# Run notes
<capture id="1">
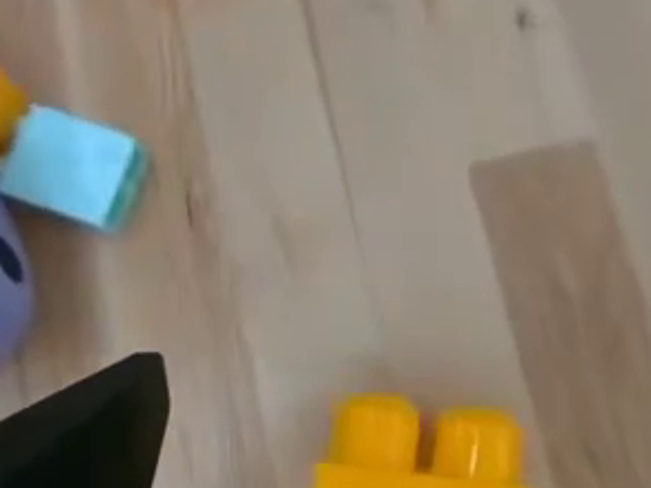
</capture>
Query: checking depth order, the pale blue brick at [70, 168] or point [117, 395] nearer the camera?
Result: Going with point [117, 395].
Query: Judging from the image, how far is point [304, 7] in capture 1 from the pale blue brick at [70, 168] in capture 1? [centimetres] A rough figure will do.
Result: Roughly 10 cm.
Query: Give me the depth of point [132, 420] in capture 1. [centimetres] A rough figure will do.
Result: Estimated at 9 cm.
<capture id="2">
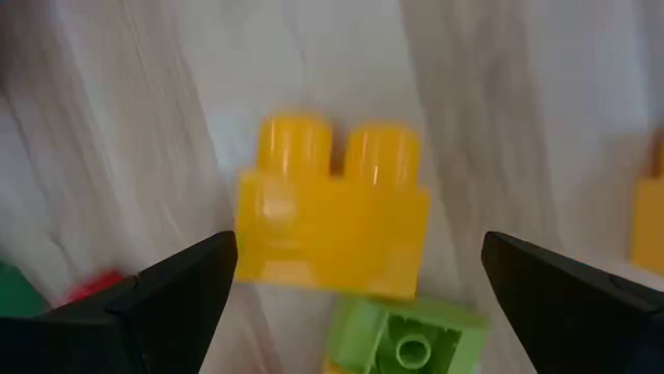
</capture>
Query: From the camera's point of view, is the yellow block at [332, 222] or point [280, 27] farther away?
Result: point [280, 27]
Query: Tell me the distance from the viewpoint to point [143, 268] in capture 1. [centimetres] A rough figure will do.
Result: Its depth is about 25 cm.
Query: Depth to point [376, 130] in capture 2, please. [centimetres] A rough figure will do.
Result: Maybe 11 cm.
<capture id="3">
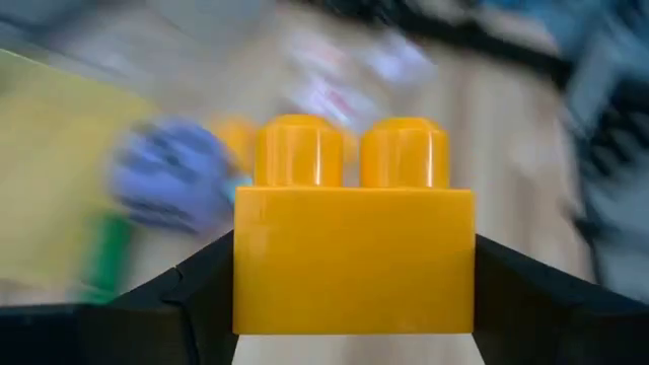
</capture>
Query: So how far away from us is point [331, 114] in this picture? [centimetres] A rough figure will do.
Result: About 42 cm from the camera.
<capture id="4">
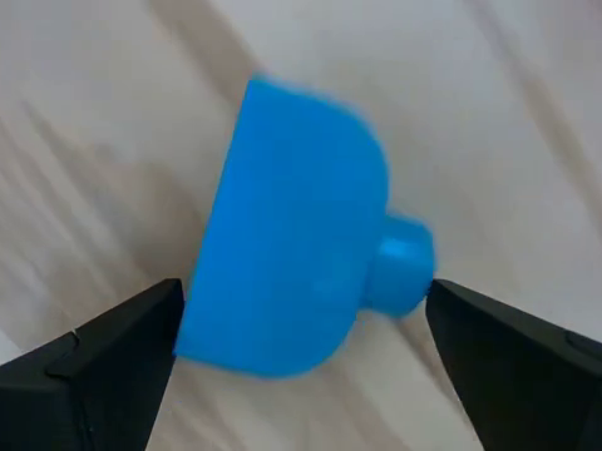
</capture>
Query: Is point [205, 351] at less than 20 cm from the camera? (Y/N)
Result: Y
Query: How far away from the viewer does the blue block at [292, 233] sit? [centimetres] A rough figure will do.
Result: The blue block at [292, 233] sits about 9 cm away.
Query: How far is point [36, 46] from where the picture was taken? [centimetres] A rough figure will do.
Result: 11 cm.
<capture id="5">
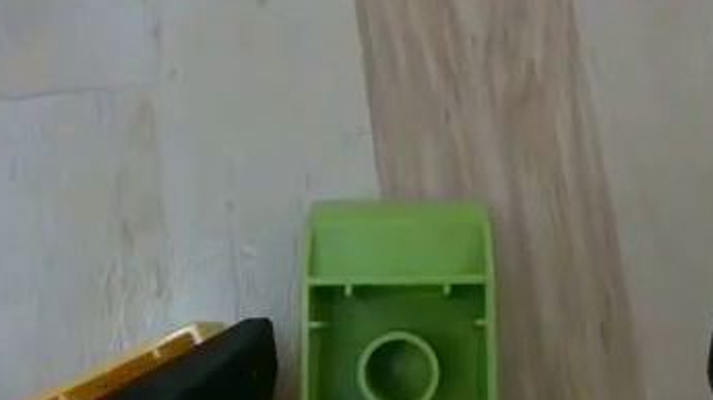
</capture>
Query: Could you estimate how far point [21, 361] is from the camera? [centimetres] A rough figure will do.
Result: I'd estimate 12 cm.
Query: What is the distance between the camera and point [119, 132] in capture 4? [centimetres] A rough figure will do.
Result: Roughly 11 cm.
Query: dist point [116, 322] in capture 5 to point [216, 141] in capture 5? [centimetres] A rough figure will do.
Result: I'd say 4 cm.
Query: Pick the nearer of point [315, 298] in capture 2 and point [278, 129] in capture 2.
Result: Going with point [278, 129] in capture 2.
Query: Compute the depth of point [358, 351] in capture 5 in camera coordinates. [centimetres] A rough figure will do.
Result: Depth: 11 cm.
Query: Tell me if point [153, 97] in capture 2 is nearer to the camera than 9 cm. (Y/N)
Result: N
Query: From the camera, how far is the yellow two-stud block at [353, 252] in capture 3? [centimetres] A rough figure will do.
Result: Maybe 8 cm.
